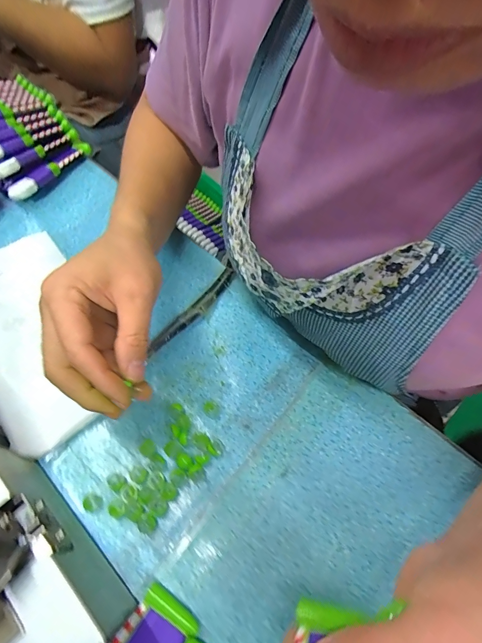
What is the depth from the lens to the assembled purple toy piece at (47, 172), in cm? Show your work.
Opposite edges: (7, 197), (89, 146)
True size across the line of sight ~ 11.1 cm
Apparent size = sqrt((89 - 7)**2 + (197 - 146)**2) = 97 px
Focal length ~ 330 px
Distance from the camera = focal length * true size / apparent size = 330 * 11.1 / 97 = 37.8 cm
